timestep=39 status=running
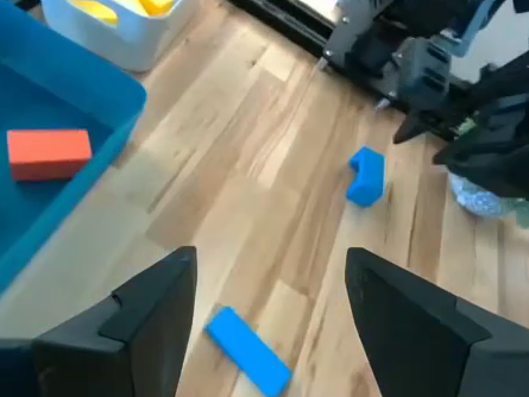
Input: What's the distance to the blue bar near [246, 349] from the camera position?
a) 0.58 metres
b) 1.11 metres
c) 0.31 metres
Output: c
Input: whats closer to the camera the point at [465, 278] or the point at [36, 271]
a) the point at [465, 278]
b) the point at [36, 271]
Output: b
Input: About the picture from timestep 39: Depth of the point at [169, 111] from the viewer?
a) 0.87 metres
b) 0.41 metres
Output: b
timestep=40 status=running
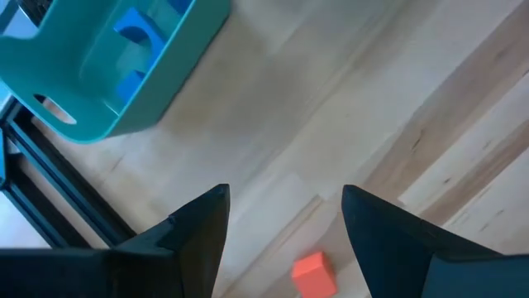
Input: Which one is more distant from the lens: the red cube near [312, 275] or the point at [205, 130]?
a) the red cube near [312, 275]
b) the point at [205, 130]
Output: b
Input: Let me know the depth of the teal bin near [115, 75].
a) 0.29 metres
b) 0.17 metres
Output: a
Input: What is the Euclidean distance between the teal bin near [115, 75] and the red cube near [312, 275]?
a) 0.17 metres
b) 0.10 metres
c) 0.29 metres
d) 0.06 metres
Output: c
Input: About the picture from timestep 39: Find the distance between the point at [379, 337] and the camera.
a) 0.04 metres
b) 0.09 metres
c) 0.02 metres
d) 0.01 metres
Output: b
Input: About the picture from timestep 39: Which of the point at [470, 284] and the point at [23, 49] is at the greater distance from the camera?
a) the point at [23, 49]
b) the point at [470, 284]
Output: b
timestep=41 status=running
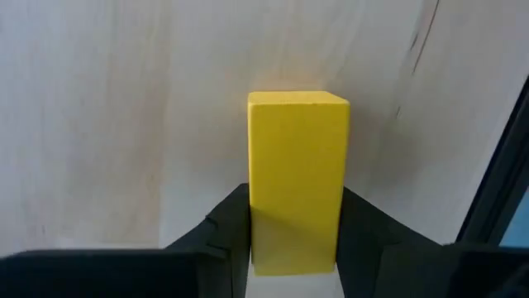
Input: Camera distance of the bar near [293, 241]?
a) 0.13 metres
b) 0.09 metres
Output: b
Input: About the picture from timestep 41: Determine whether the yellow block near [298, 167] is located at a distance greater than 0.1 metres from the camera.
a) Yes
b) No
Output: b
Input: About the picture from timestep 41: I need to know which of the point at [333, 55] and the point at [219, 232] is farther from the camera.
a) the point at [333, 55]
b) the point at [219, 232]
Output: a
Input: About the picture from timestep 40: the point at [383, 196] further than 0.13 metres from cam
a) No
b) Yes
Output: b
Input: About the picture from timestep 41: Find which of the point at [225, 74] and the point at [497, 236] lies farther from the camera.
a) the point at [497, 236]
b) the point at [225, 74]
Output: a
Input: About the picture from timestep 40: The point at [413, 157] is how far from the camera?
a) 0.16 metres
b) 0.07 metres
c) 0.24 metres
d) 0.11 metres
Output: c
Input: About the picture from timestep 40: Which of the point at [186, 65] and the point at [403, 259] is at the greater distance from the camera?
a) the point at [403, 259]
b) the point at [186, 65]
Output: b
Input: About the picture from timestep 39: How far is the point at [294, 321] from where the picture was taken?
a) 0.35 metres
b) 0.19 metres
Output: a
